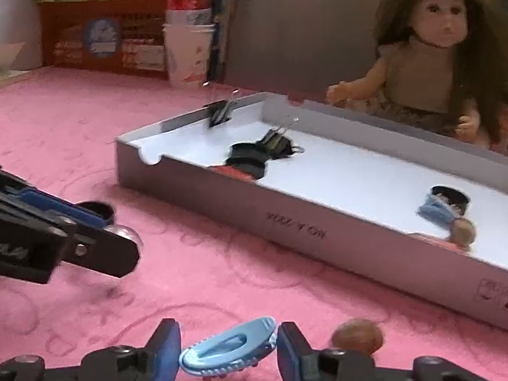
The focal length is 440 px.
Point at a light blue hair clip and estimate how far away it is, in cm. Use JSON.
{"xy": [230, 353], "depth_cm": 14.7}
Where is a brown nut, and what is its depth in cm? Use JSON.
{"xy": [359, 336], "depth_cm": 17.6}
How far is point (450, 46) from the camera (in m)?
0.414
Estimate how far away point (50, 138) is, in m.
0.409
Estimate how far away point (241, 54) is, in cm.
62.8
